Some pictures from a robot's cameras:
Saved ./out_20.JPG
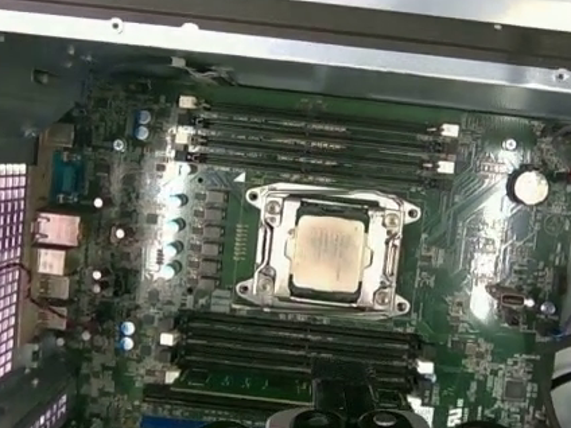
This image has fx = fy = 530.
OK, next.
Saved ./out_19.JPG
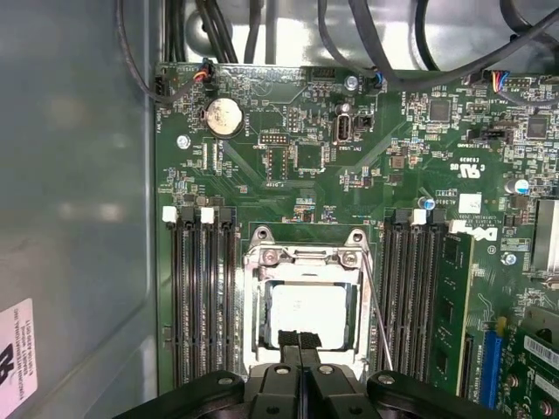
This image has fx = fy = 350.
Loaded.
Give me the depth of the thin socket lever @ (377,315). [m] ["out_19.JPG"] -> Somewhere near 0.211 metres.
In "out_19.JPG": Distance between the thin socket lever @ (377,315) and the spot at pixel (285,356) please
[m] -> Looks like 0.098 metres.
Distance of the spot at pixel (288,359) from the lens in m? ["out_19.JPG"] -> Somewhere near 0.129 metres.
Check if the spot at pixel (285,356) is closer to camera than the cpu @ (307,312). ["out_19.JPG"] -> yes
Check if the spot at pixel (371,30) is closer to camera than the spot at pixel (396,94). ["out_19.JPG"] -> yes
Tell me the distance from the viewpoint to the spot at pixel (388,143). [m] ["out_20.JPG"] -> Approximately 0.313 metres.
